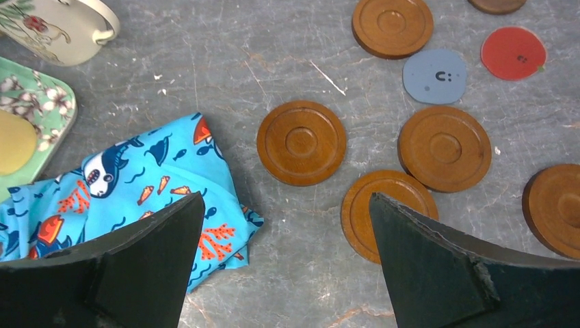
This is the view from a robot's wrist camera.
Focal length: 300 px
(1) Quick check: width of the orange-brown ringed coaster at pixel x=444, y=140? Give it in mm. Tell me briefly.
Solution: roughly 108 millimeters
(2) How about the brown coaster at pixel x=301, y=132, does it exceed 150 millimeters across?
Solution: no
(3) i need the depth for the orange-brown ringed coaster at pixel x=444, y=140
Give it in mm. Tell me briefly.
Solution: The orange-brown ringed coaster at pixel x=444, y=140 sits about 362 millimeters away.
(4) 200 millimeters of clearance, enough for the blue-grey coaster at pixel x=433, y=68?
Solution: yes
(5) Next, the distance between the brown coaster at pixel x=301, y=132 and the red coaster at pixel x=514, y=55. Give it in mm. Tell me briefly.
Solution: ~309 millimeters
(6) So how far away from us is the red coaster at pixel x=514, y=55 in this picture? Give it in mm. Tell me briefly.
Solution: That's 394 millimeters.
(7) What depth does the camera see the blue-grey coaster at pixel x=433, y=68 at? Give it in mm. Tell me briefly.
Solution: I'd estimate 391 millimeters.
